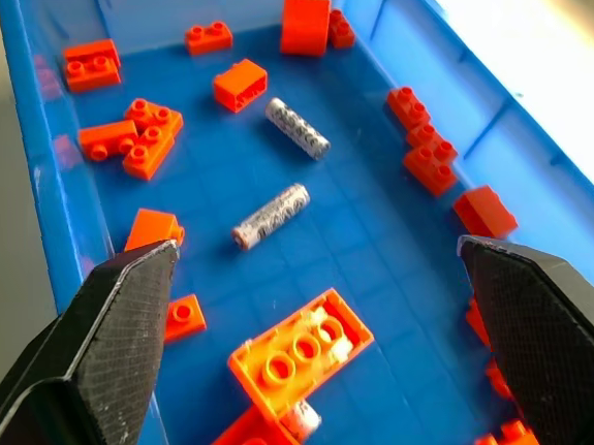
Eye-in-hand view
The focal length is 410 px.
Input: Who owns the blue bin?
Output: Can't tell from the photo.
Input: What distance is the spot at pixel (x=272, y=216) from the camera at? No need to be exact. Spell it out.
Output: two hundred thirteen millimetres
Input: Say the depth of point (x=273, y=141). No need to be exact. Spell it out.
Output: two hundred forty-nine millimetres
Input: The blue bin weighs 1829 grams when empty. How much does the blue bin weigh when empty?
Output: The blue bin weighs 1829 grams when empty.
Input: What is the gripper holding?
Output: The gripper isn't holding anything.
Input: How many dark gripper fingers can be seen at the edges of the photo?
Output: Two dark gripper fingers can be seen.
